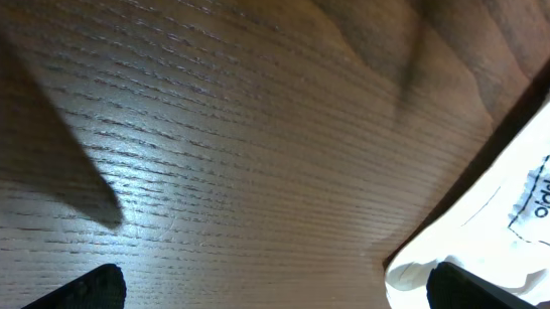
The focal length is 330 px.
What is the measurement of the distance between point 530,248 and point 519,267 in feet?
0.052

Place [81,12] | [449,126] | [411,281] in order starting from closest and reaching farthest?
1. [81,12]
2. [449,126]
3. [411,281]

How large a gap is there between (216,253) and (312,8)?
0.305ft

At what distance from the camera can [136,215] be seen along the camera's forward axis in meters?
0.103

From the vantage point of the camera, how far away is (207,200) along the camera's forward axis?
4.31 inches

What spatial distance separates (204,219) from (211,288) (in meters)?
0.043

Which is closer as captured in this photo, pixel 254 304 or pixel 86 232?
pixel 86 232

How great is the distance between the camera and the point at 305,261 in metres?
0.153

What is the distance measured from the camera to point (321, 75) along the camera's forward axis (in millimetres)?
97

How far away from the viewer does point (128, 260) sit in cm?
11.3

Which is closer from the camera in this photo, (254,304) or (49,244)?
(49,244)

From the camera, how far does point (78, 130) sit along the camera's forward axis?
8.1 cm

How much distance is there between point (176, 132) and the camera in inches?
3.59

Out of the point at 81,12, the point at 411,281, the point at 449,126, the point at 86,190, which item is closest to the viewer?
the point at 81,12

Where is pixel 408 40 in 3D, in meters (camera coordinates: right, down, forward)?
(0.041, -0.035, 0.101)

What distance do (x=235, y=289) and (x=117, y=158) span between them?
0.284 feet

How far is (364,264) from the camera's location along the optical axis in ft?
0.577

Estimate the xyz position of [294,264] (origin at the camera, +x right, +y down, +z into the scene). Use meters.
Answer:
(0.009, 0.051, 0.152)

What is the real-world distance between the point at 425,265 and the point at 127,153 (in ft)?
0.556

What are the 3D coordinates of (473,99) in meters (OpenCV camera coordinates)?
(0.079, -0.022, 0.129)

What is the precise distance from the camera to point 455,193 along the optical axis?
0.550 feet

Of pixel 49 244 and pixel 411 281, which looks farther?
pixel 411 281

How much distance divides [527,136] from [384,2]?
104mm
